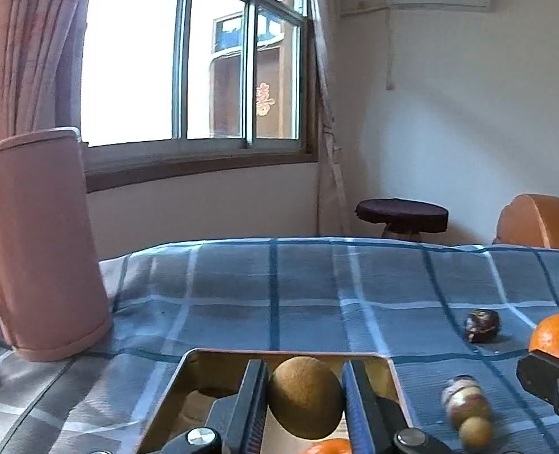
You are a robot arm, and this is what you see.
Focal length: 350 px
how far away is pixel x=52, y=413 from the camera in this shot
Around 8.2 inches.

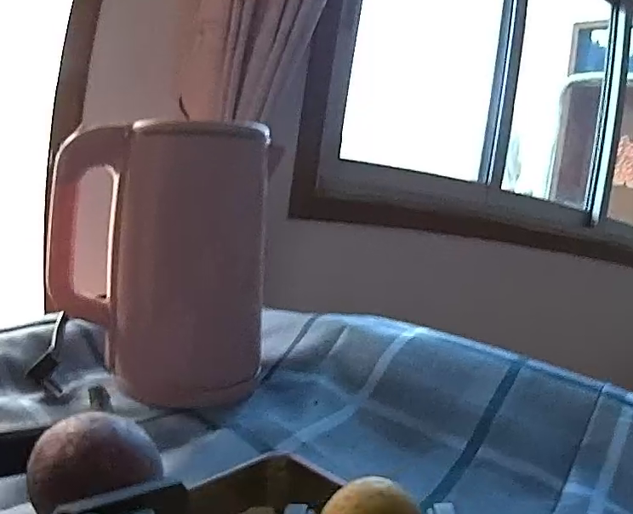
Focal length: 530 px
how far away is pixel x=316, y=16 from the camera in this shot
Around 41.0 inches.

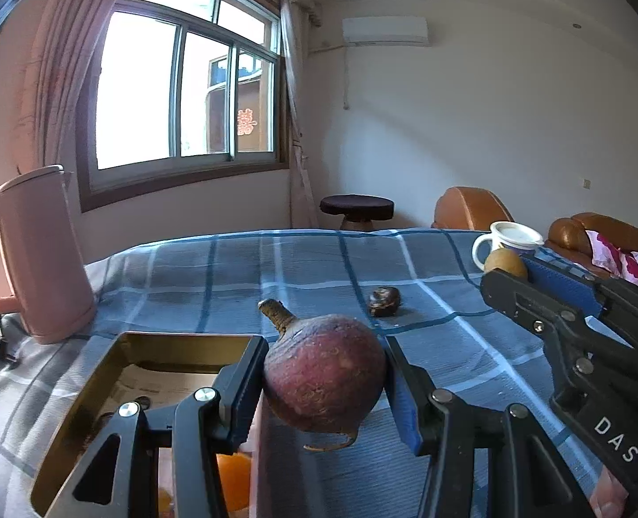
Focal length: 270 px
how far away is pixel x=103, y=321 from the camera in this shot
Around 11.0 inches.

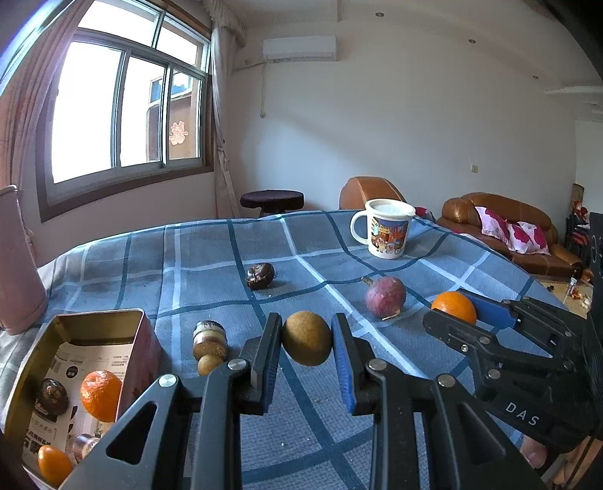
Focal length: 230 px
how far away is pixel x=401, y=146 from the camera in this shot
Around 87.3 inches.

